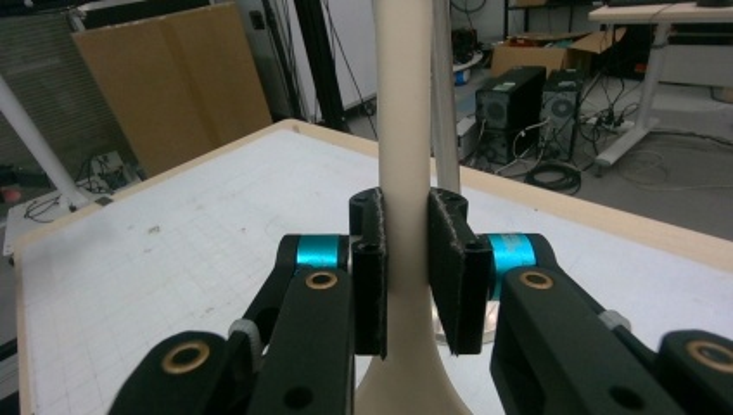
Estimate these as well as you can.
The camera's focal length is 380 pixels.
(1) For this image, determine the depth of the point at (535, 389).
A: 0.04 m
B: 0.06 m
Solution: B
(2) What is the distance between the camera and the point at (586, 217)?
A: 0.25 m
B: 0.77 m
C: 0.44 m
D: 0.15 m
Solution: C
(3) What is the distance between the camera and the point at (609, 70)?
A: 2.31 m
B: 4.81 m
Solution: A
